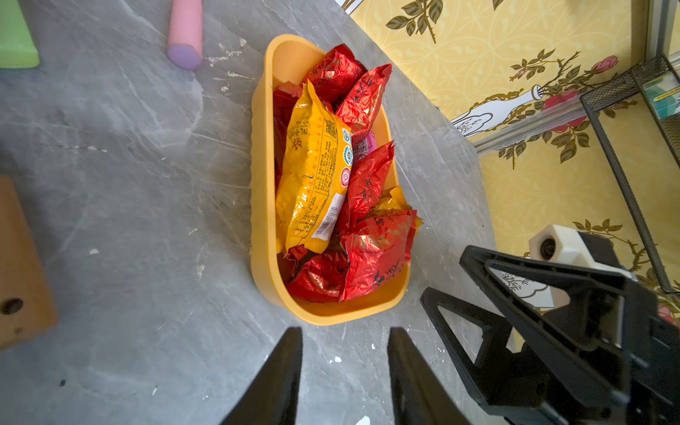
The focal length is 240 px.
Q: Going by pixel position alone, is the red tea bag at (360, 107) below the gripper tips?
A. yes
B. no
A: B
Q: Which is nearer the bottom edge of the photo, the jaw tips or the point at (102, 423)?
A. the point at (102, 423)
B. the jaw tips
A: A
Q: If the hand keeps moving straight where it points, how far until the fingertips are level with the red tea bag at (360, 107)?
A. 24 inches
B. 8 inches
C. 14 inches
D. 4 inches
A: B
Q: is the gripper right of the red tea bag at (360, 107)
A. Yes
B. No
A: B
